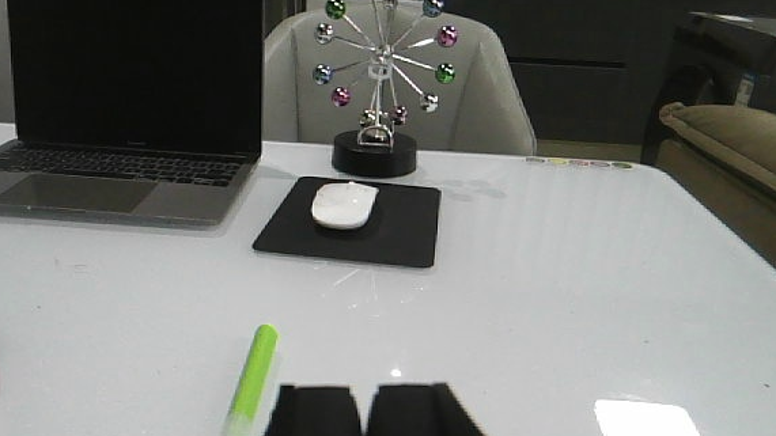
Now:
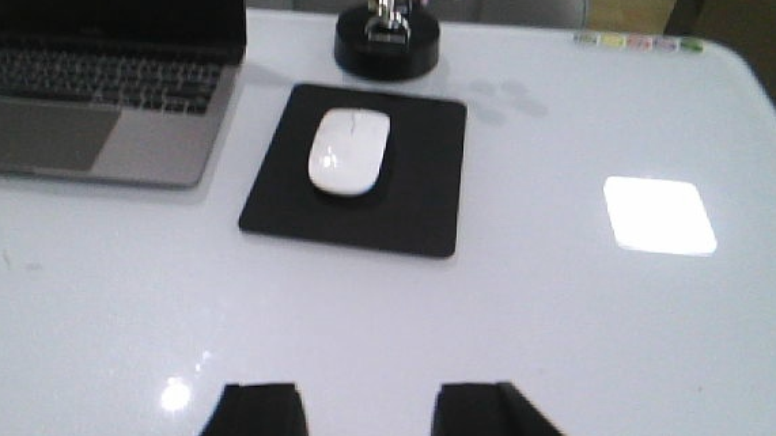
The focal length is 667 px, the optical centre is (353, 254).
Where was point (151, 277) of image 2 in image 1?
[177, 273]
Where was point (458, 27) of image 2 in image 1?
[432, 153]
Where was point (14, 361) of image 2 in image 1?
[58, 316]
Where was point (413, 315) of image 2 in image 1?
[399, 299]
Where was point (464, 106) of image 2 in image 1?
[438, 190]
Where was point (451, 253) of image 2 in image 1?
[431, 265]
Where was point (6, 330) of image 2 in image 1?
[52, 299]
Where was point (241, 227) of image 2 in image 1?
[254, 248]
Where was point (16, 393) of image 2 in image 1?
[59, 333]
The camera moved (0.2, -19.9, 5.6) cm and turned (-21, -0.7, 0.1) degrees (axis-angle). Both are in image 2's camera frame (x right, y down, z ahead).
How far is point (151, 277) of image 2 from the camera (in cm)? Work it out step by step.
Match in image 1: (177, 273)
Lens distortion: small
With the camera's turn undone = (177, 273) rotated by (21, 0.7, -0.1) degrees = (175, 20)
Shift in y = 20 - 277 = -257 px
Pixels from centre = 20 - 254 = -234 px
Depth = (focal length * move down - pixels from centre * move ahead) / shift = (667 * (-19.9) - (-234) * 5.6) / (-257) = (-13273.3 - (-1310.4)) / (-257) = -11962.9 / (-257) = 46.5 cm
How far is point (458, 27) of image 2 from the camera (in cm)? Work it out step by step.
Match in image 1: (432, 153)
Lens distortion: small
With the camera's turn undone = (432, 153) rotated by (21, 0.7, -0.1) degrees = (451, -126)
Shift in y = -126 - 27 = -153 px
Pixels from centre = -126 - 254 = -380 px
Depth = (focal length * move down - pixels from centre * move ahead) / shift = (667 * (-19.9) - (-380) * 5.6) / (-153) = (-13273.3 - (-2128)) / (-153) = -11145.3 / (-153) = 72.8 cm
